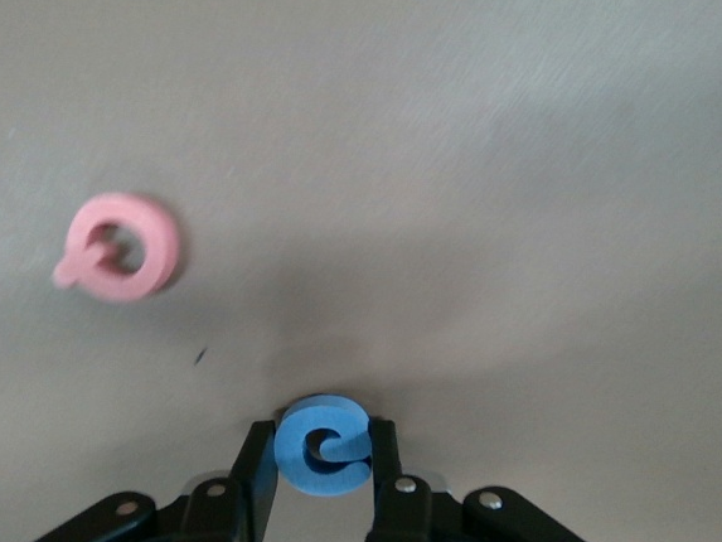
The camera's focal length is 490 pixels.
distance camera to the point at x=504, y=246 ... 15.1 centimeters
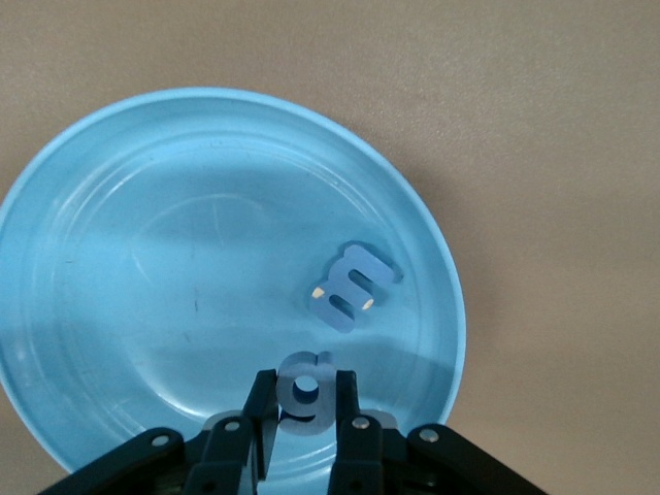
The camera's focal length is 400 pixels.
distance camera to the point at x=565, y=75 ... 15.3 centimeters
